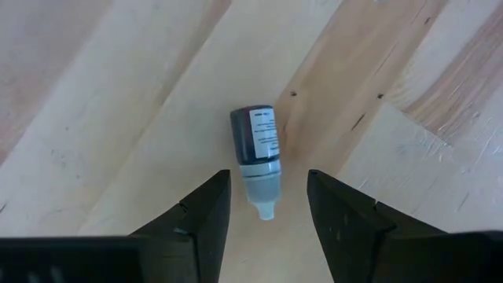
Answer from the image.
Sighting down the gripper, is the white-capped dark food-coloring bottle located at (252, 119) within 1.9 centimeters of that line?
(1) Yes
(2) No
(2)
